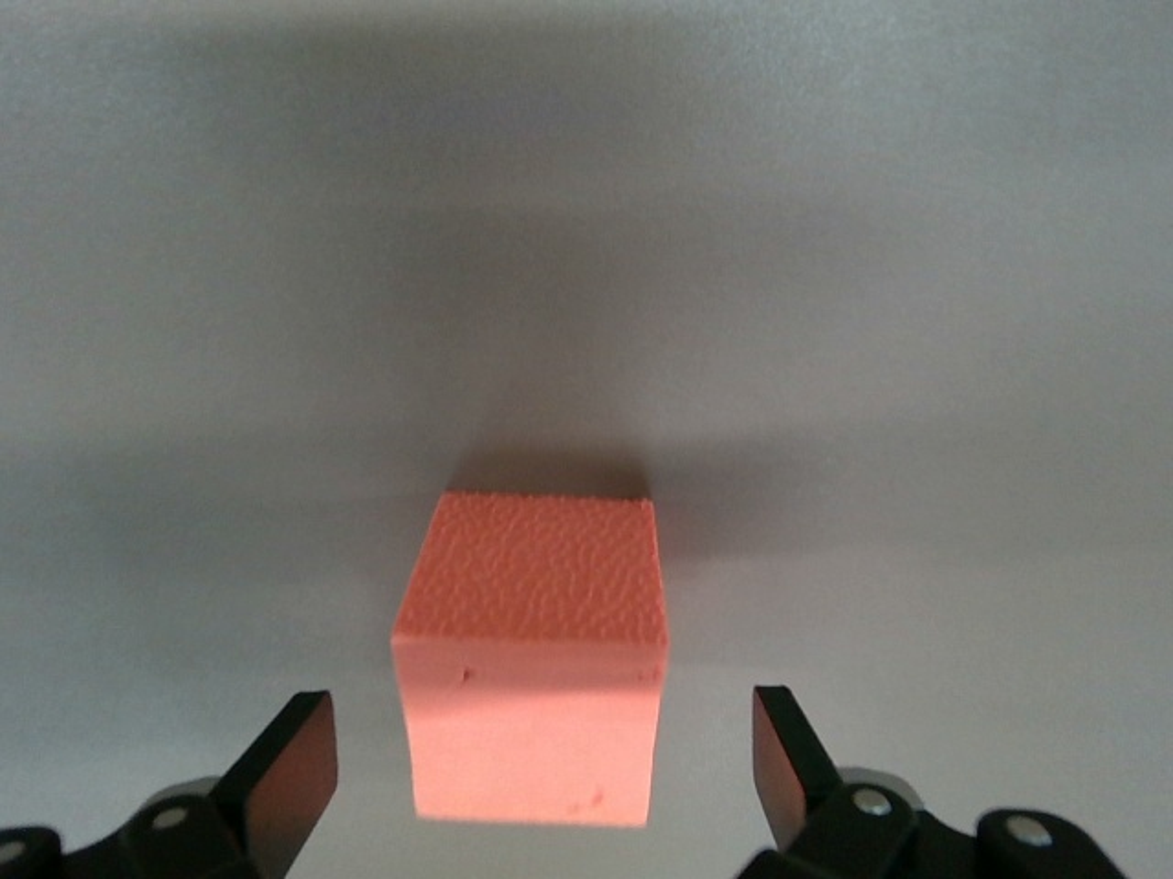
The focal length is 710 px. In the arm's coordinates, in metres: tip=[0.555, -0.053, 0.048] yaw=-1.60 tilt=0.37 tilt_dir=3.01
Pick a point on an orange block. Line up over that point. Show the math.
Orange block: at (532, 627)
Where the gripper would land: (544, 700)
Gap right in the picture ≈ -0.002 m
Gap up in the picture ≈ 0.016 m
Picture right, in the arm's axes = (cos(yaw), sin(yaw)) = (cos(-1.60), sin(-1.60)) = (-0.029, -1.000)
Picture up, in the arm's axes = (-sin(yaw), cos(yaw)) = (1.000, -0.029)
Move = gap right * picture right + gap up * picture up = -0.002 * (-0.029, -1.000) + 0.016 * (1.000, -0.029) = (0.016, 0.002) m
New position = tip + move = (0.555, -0.053) + (0.016, 0.002) = (0.571, -0.051) m
Length of the move = sqrt(0.016^2 + 0.002^2) = 0.016 m
Lined up before the move (within 0.02 m)? 0.016 < 0.02, so yes
